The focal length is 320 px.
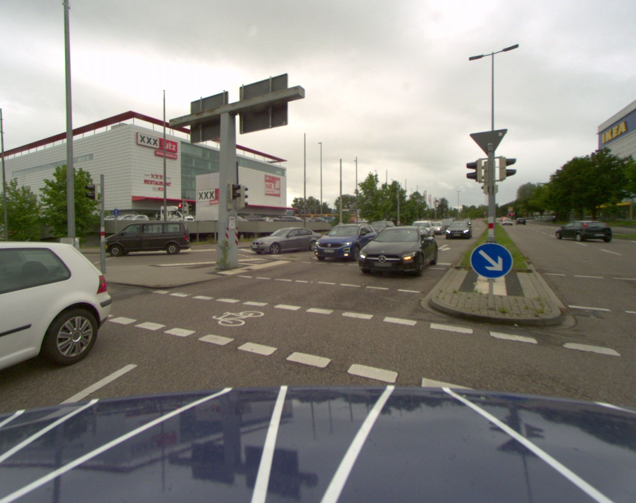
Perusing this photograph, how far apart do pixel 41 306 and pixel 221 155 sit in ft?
28.7

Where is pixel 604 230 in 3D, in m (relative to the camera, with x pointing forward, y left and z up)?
(22.45, -18.26, 1.47)

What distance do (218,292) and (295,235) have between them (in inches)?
409

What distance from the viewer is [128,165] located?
73.5 m

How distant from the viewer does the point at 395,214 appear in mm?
70935

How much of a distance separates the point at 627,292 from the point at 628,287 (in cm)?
76

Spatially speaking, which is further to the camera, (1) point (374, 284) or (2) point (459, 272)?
(2) point (459, 272)

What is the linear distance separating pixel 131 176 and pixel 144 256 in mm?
69742

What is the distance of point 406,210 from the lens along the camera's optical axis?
71426mm

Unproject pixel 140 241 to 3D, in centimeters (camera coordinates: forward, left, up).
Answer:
(1671, 1000, 54)

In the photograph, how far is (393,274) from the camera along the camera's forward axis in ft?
35.1

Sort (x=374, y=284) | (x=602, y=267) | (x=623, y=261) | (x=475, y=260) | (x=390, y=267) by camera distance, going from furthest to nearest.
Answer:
(x=623, y=261), (x=602, y=267), (x=390, y=267), (x=374, y=284), (x=475, y=260)

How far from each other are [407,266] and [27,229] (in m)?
44.8

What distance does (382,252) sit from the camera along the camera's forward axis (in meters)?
9.92

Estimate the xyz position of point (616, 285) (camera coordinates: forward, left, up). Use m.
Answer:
(9.03, -7.51, -0.81)

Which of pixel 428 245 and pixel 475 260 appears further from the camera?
pixel 428 245

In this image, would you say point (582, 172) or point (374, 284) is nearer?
point (374, 284)

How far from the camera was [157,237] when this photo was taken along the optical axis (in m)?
17.0

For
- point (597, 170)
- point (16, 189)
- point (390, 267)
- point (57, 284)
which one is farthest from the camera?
point (597, 170)

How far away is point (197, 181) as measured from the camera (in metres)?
28.0

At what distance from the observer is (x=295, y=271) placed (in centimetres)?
1175

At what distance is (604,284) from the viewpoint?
913 centimetres

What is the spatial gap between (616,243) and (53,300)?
29.7 metres
